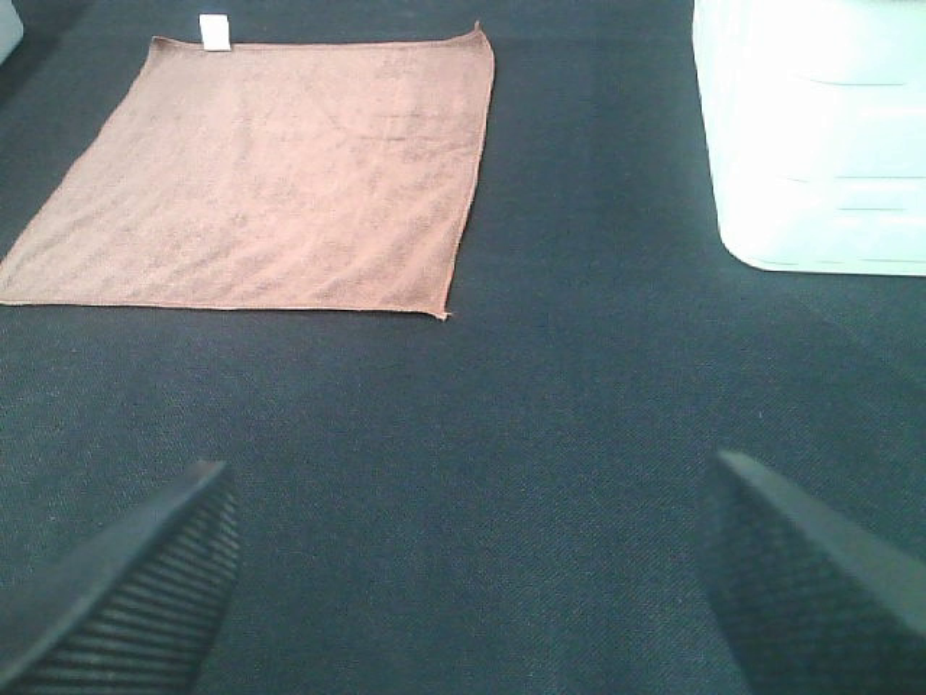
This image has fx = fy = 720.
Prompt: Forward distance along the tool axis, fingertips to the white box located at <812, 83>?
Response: 291 mm.

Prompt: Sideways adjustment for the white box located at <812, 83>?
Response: Right 186 mm.

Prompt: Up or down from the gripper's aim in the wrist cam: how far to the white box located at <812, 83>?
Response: Up 53 mm.

